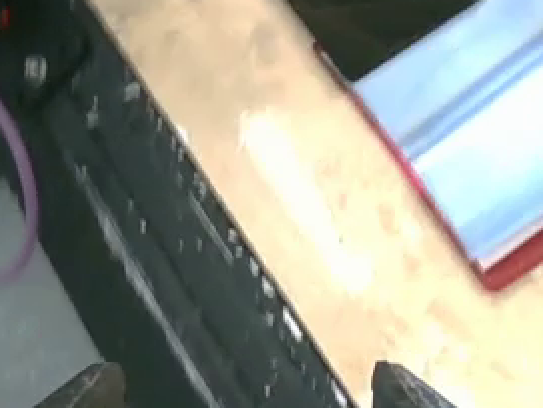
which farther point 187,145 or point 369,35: point 187,145
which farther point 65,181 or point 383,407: point 65,181
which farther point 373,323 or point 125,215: point 125,215
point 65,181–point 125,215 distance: 4.8cm
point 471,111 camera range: 36.2cm
